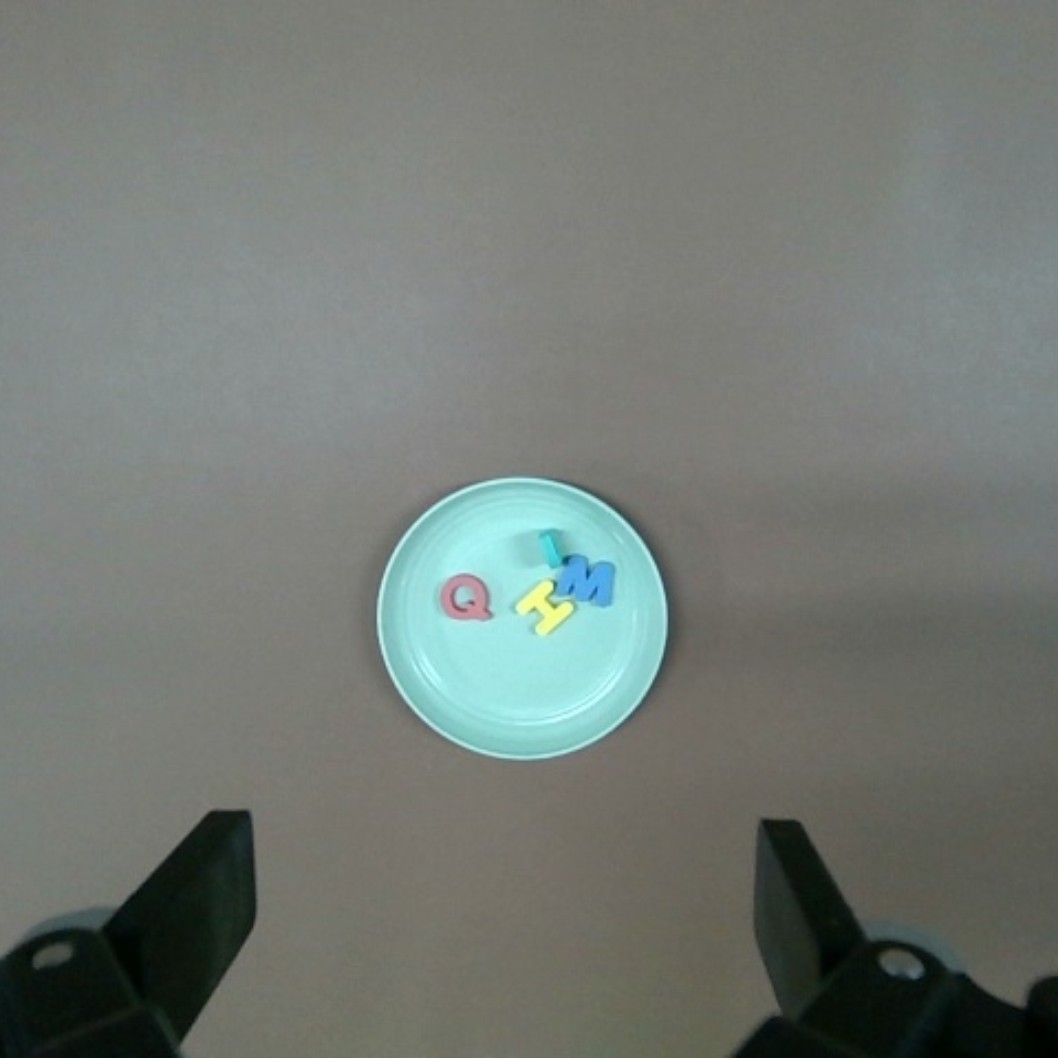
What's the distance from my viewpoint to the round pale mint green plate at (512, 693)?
61.9 cm, roughly.
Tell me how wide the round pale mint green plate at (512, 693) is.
It's about 20.0 cm across.
